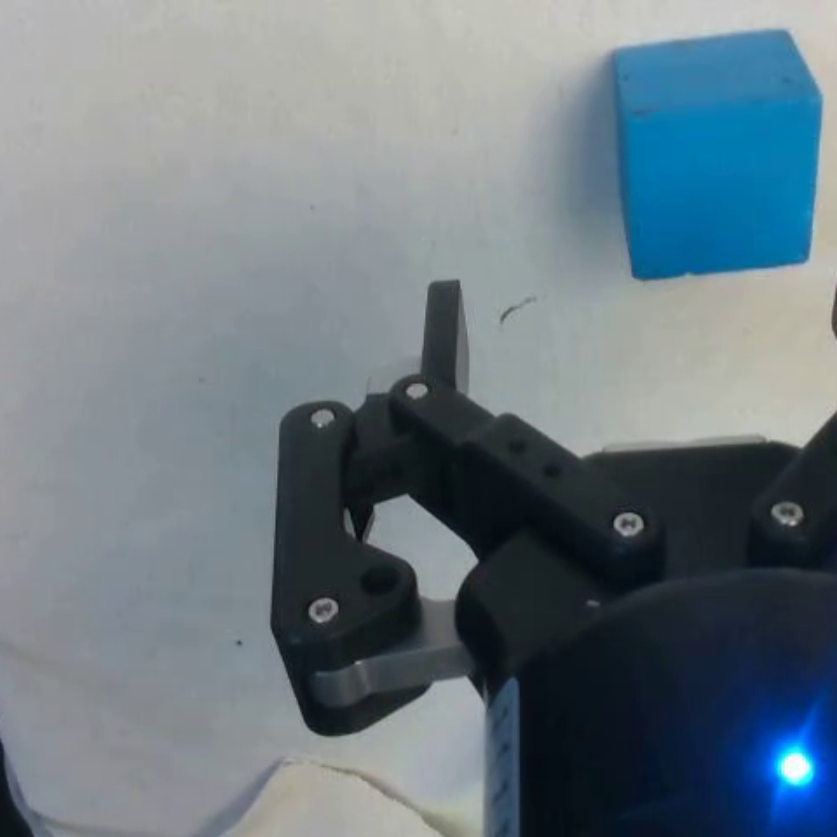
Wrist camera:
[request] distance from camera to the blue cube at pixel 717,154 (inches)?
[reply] I'd say 11.0in.
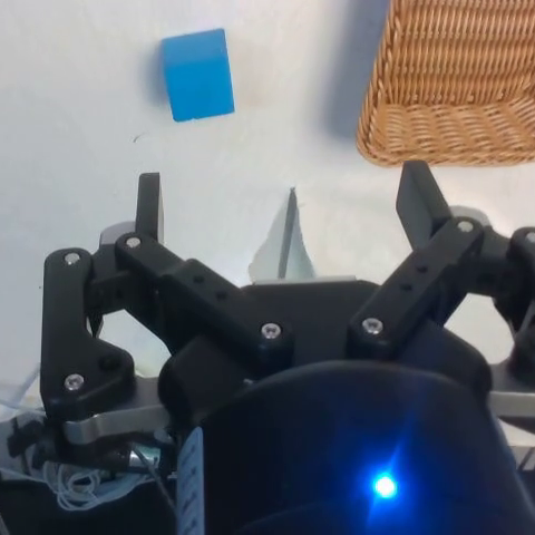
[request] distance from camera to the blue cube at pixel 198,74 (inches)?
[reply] I'd say 20.3in.
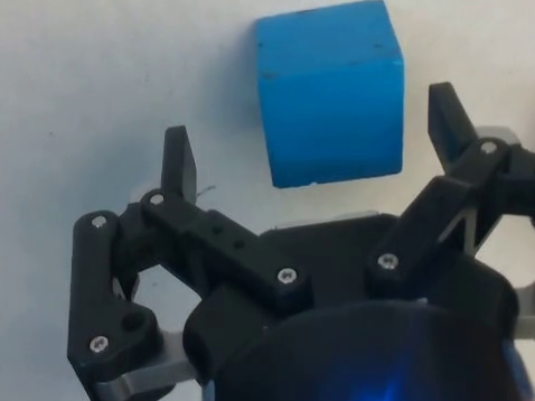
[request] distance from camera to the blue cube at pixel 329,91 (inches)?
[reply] I'd say 9.3in.
